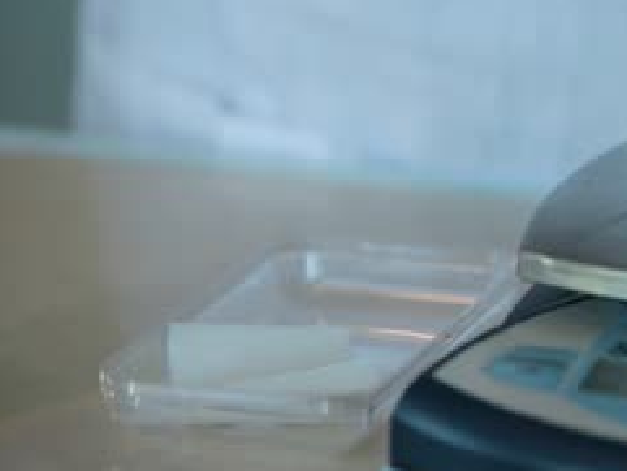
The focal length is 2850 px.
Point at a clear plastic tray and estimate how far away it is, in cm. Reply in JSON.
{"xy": [326, 339], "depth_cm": 81.1}
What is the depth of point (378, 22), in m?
1.076
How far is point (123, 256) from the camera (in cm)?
93.6
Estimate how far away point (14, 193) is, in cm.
102.3
